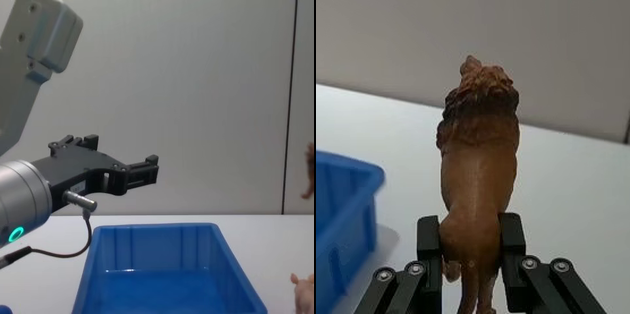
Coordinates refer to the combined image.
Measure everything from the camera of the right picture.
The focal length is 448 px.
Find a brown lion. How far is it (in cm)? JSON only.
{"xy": [479, 150], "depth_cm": 16.3}
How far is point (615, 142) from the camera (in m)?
0.533
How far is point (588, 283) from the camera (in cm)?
34.6
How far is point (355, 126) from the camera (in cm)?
54.7
